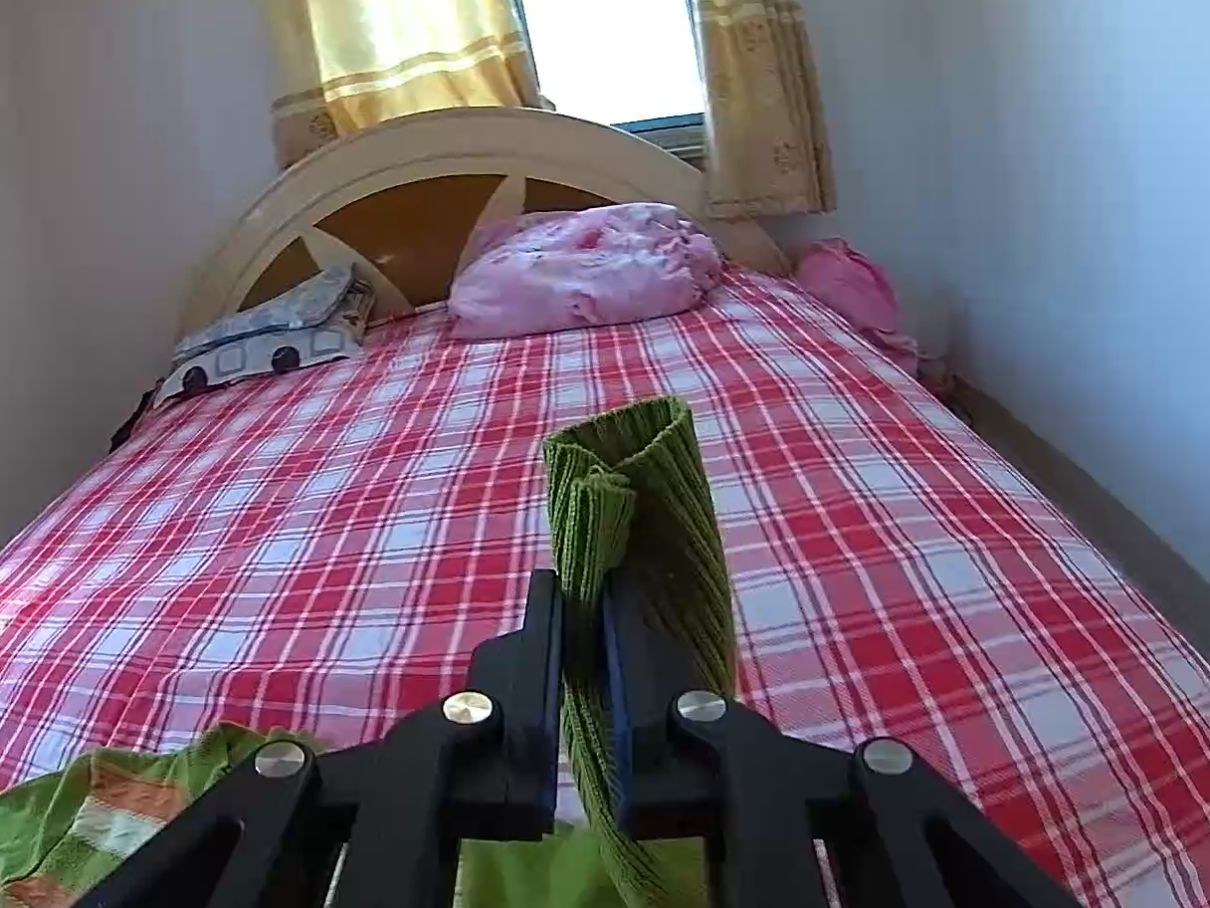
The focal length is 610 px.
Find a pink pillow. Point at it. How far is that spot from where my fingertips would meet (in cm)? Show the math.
Where the fingertips would meet: at (575, 591), depth ≈ 12.9 cm
Pink pillow: at (629, 262), depth ≈ 121.3 cm
Forward = object depth − fingertip depth = 121.3 − 12.9 = 108.4 cm
Right of the fingertips ≈ 11.8 cm
Down from the fingertips ≈ -36.5 cm
Total distance = √(forward² + right² + down²) = √(108.4² + 11.8² + (-36.5)²) = 115.0 cm
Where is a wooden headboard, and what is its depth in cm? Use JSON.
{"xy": [392, 199], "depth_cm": 153.7}
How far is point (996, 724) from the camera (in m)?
0.30
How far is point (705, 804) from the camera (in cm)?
6.1
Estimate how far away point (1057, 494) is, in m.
1.23
